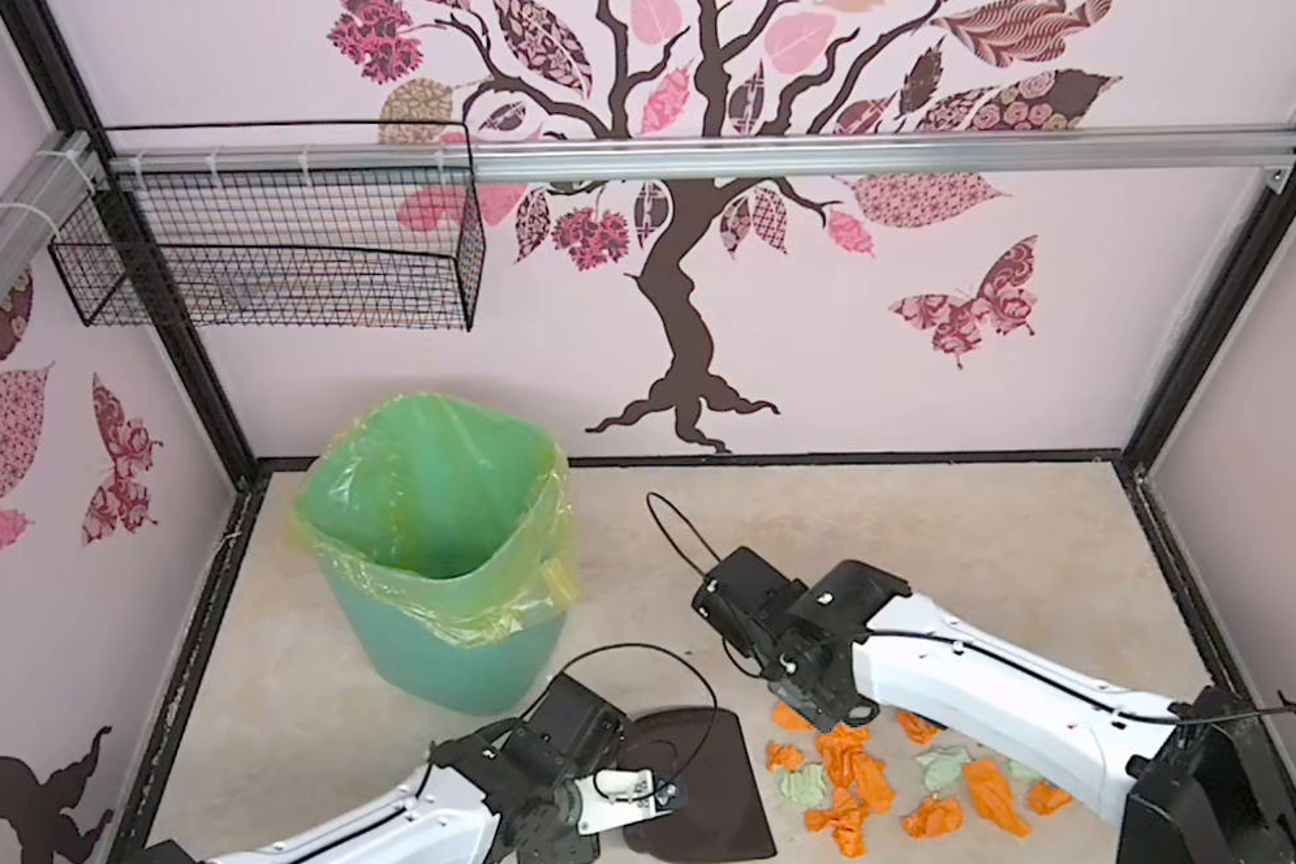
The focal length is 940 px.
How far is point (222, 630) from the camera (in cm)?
107.7
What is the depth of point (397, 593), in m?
0.801
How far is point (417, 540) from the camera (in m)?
1.032
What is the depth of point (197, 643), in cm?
112.4
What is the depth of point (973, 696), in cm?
54.7
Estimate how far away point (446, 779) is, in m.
0.605
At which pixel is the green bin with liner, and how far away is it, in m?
(440, 529), 1.075 m
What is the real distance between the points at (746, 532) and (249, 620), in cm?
59.5
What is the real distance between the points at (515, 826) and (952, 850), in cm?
48.2
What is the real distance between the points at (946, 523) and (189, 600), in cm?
93.6
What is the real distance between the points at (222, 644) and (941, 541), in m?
0.861
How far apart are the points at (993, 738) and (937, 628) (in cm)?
7.2
